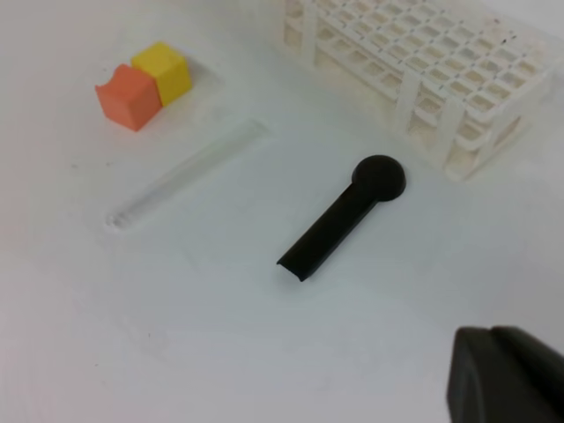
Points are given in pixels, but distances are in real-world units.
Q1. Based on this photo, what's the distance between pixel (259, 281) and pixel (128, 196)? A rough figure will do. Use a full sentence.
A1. Going straight from pixel (259, 281) to pixel (128, 196) covers 13 cm.

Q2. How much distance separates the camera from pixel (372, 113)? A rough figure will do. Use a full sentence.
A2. In camera coordinates, pixel (372, 113) has a depth of 47 cm.

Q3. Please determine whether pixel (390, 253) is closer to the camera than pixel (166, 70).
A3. Yes

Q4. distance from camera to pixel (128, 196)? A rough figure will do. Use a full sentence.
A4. The distance between the camera and pixel (128, 196) comes out to 42 cm.

